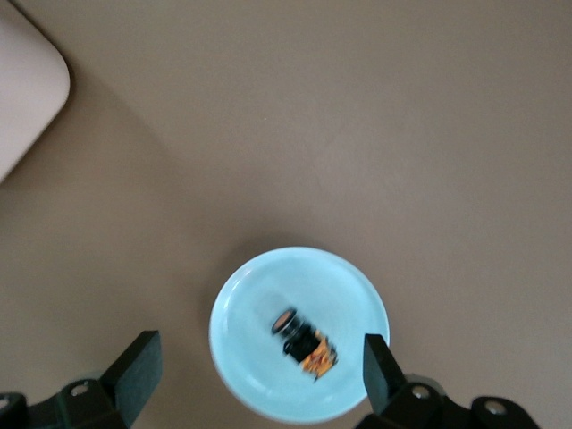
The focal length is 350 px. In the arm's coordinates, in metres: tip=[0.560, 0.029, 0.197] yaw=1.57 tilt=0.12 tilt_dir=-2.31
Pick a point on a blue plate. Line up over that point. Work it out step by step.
Blue plate: pixel (310, 281)
Going straight down, the gripper lands at: (292, 268)
Offset right in the picture ~ 0.018 m
Offset up in the picture ~ -0.014 m
Picture right, in the arm's axes = (cos(yaw), sin(yaw)) = (cos(1.57), sin(1.57)) = (0.001, 1.000)
Picture up, in the arm's axes = (-sin(yaw), cos(yaw)) = (-1.000, 0.001)
Move = offset right * picture right + offset up * picture up = 0.018 * (0.001, 1.000) + (-0.014) * (-1.000, 0.001) = (0.014, 0.018) m
Target = tip + move = (0.560, 0.029) + (0.014, 0.018) = (0.574, 0.047) m
Distance to move = sqrt(0.014**2 + 0.018**2) = 0.023 m
Lined up before moving (within 0.02 m)? 0.023 >= 0.02, so no
